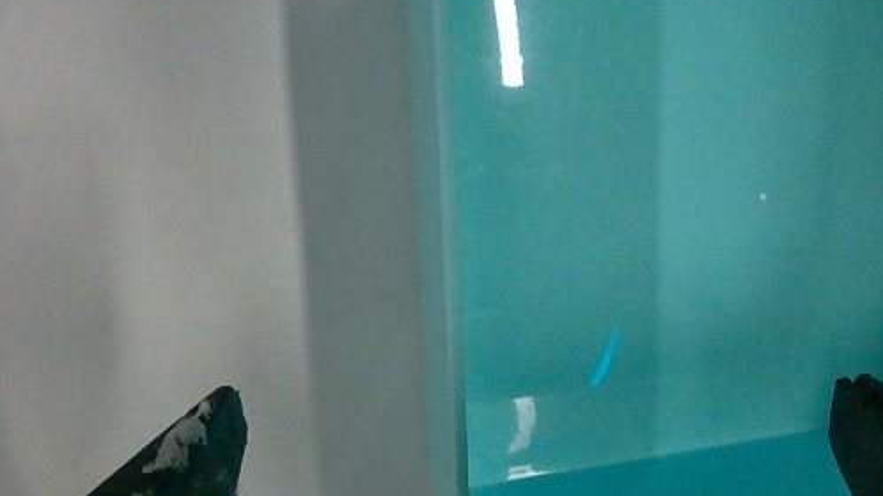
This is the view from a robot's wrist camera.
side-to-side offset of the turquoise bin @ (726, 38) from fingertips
3.6 inches to the right
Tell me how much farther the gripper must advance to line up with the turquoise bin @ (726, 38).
8.3 inches
